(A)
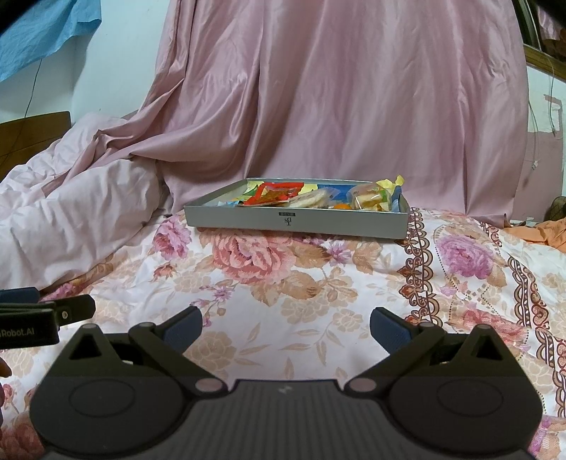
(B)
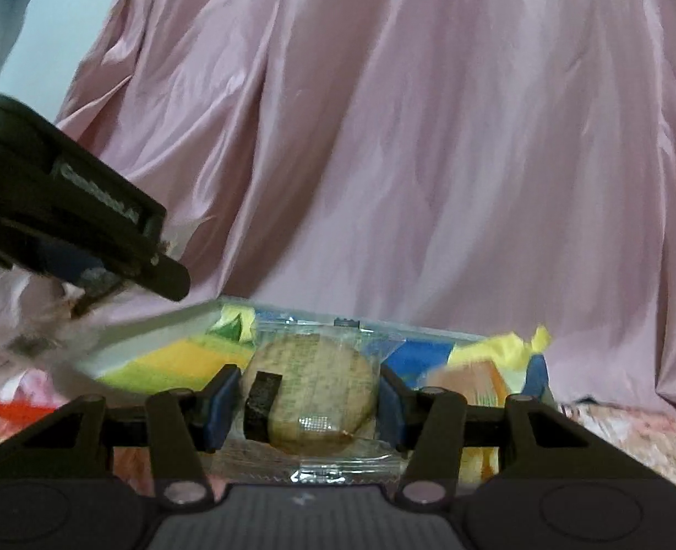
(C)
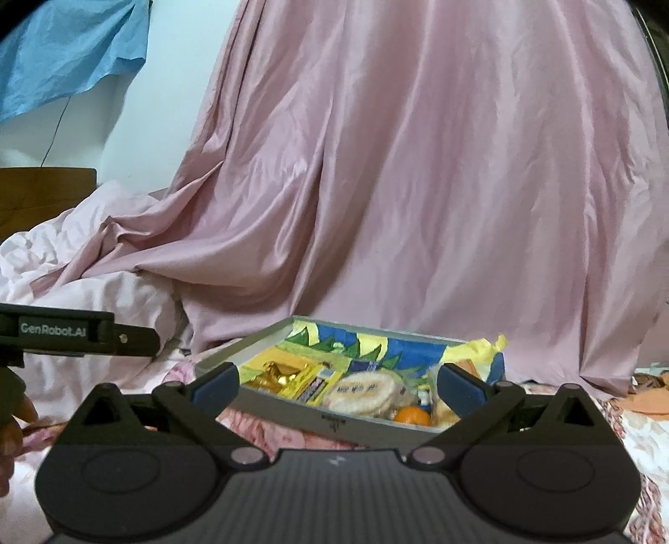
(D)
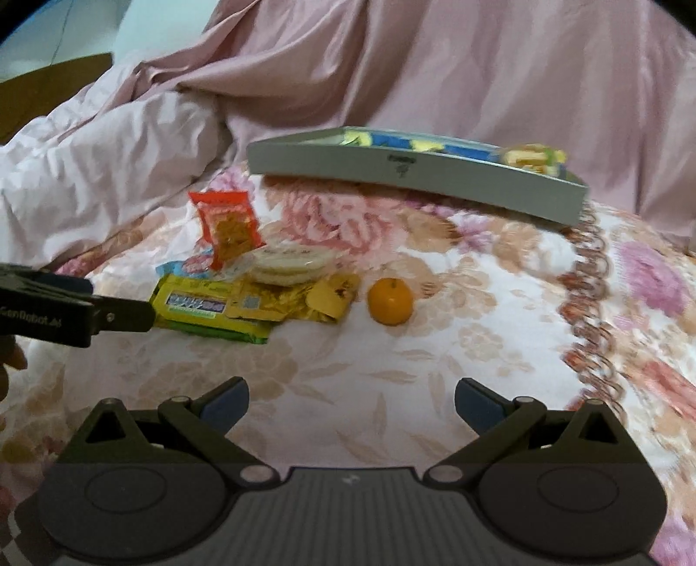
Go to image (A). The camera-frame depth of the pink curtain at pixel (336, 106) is 59.4 cm.
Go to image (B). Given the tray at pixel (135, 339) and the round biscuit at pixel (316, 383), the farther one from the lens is the tray.
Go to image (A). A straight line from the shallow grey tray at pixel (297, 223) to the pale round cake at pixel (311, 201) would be 3.6 cm long.
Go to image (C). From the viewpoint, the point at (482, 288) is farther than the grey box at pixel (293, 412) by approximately 23.5 cm.
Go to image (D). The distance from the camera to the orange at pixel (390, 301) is 23.0 cm.
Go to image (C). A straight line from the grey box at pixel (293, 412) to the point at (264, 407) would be 3.5 cm long.
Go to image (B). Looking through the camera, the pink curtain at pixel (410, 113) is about 49.4 cm away.
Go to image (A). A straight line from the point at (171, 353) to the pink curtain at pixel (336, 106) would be 67.3 cm long.
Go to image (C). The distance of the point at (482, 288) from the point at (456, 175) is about 20.6 cm.
